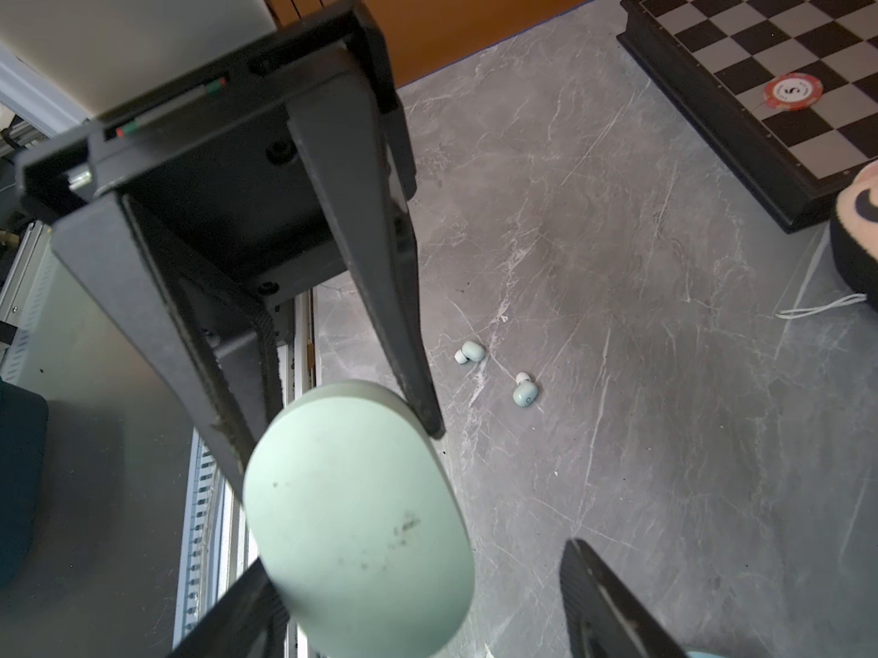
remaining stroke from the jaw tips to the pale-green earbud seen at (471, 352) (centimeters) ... 25
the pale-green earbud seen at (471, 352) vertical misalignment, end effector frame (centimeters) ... 9 down
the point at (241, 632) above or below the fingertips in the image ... below
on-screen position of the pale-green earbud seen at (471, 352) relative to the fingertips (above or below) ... above
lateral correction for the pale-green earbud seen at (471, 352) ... right
